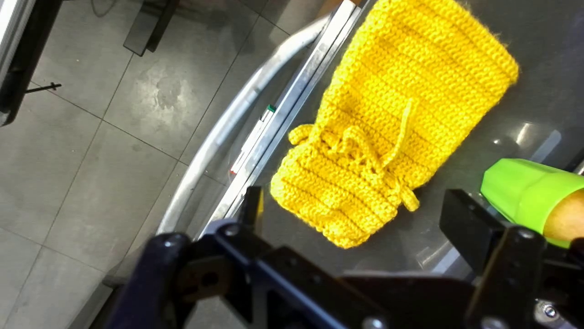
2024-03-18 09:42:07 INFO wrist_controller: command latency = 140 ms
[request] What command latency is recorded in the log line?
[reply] 140 ms
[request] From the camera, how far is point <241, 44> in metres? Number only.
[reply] 1.149
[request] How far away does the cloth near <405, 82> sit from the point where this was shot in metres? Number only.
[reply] 0.347
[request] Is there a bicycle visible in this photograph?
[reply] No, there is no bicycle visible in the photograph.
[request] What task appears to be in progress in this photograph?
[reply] A gripper appears to be positioned to handle a yellow knitted item with a drawstring that is lying on a dark surface.
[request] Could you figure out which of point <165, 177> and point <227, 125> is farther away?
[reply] point <165, 177>
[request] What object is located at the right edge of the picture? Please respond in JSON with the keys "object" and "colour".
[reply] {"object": "cup-like container", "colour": "green"}
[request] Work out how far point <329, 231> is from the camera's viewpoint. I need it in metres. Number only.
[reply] 0.400
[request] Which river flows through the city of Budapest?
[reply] The Danube
